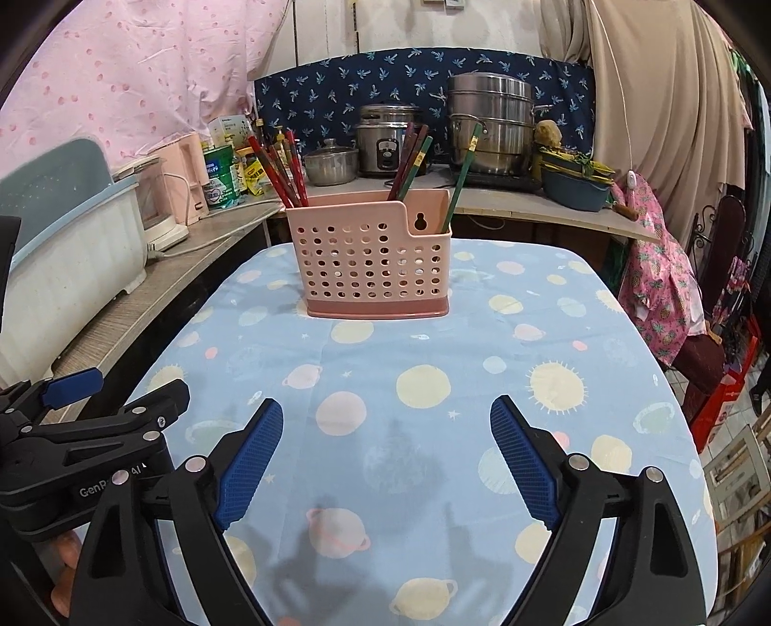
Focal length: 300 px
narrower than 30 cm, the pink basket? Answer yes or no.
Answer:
Yes
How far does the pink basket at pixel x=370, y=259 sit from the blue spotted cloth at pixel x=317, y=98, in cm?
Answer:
112.6 cm
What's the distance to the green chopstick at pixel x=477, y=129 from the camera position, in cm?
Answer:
29.2 cm
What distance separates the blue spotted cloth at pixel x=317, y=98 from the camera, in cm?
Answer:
97.7 cm
